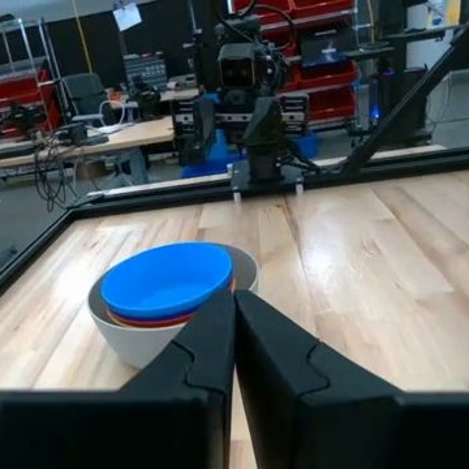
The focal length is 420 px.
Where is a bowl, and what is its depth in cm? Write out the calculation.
Location: (154, 292)
Edge pixels: (106, 301), (230, 262)
Size in pixels = sqrt((230 - 106)**2 + (301 - 262)**2) = 130 px
Actual size ~ 11.5 cm
Depth = focal length * actual size / size in pixels = 420 * 11.5 / 130 = 37.2 cm
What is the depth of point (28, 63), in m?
4.355
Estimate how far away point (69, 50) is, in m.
4.256
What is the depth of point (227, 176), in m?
0.843
